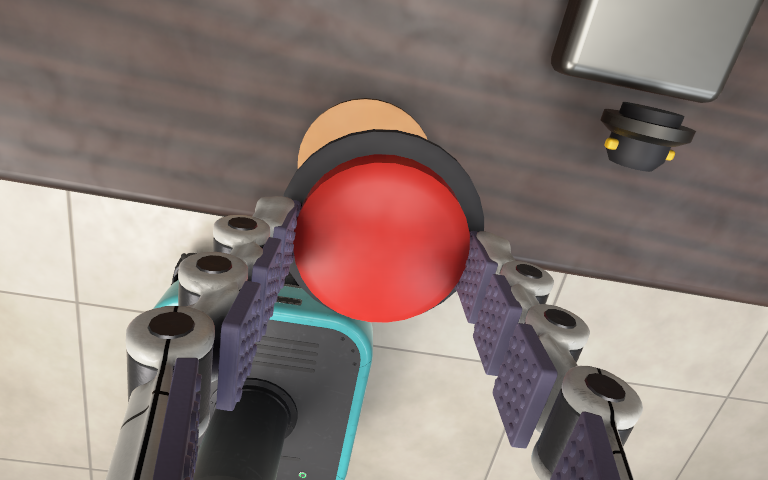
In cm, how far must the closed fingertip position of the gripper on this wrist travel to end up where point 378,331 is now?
116.0

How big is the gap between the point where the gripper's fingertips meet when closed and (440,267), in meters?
0.021

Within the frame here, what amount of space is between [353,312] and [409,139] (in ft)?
0.198

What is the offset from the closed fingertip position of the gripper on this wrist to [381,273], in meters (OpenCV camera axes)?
(0.000, 0.002, 0.010)

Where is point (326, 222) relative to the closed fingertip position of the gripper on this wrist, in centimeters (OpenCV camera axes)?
(-1.7, -1.5, 0.2)

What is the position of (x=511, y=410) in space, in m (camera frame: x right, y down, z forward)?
(0.029, 0.039, 0.111)

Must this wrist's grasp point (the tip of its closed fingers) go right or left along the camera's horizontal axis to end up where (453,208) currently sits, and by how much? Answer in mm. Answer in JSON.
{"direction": "right", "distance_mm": 23}

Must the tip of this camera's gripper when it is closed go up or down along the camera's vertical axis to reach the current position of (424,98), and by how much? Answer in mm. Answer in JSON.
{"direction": "up", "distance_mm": 99}

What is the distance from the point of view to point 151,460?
6.5 centimetres

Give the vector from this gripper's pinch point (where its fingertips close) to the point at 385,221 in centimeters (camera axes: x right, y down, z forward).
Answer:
(0.1, -1.5, 0.2)

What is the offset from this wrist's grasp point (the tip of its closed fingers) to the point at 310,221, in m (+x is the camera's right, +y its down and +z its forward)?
(-0.022, -0.015, 0.002)

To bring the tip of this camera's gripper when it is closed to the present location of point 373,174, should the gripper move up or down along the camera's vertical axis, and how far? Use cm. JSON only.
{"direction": "up", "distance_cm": 2.9}

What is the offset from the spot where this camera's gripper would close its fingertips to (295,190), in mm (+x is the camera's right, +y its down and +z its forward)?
(-29, -26, 12)

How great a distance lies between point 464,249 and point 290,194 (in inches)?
2.37

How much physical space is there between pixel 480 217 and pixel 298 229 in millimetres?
62

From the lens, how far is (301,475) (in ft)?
3.815

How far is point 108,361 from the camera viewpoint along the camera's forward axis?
131.2 centimetres

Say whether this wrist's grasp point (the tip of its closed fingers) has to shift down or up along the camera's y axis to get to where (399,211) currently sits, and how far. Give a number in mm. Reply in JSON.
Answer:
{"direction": "up", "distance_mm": 18}

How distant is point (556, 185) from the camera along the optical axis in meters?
0.336

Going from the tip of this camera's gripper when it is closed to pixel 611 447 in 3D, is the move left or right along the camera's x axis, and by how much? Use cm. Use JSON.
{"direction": "right", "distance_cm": 4.0}
